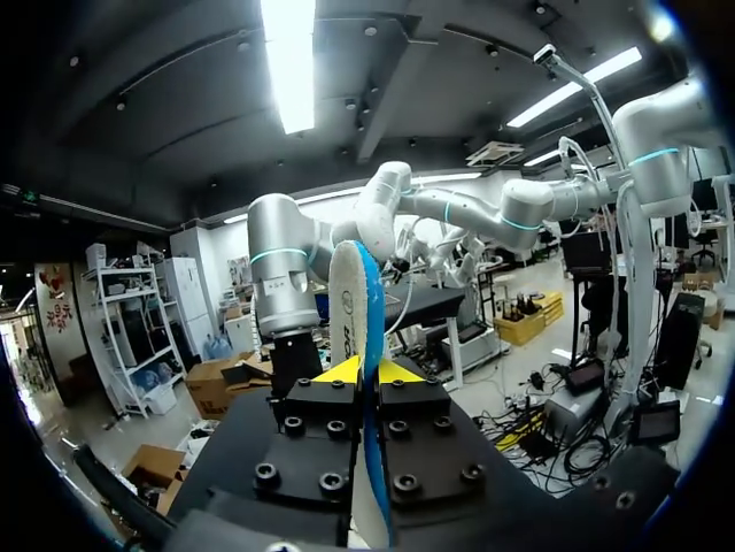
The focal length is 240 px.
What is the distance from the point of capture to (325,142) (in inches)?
153.32

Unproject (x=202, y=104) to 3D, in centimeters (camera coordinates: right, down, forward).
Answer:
(-202.5, -200.6, 188.6)

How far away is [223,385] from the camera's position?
1.350 metres

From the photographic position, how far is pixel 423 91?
286.5cm

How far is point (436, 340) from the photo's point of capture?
2198 millimetres

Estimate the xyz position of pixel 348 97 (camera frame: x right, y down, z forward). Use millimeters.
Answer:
(-295, -2381, 2732)

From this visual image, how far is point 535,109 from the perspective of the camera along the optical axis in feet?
6.750

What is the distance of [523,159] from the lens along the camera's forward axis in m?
4.702

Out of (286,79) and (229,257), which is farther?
(229,257)

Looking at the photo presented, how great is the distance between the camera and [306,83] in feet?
4.471

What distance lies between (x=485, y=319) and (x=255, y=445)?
2.390 m

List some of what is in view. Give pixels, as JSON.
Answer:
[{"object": "insole", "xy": [361, 334]}]

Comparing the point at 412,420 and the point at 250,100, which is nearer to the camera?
the point at 412,420

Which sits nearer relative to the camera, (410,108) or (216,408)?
(216,408)

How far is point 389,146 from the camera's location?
4.649 metres

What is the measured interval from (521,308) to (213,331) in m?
4.900

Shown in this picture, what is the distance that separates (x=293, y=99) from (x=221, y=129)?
1934 millimetres

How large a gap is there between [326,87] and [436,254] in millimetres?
2574
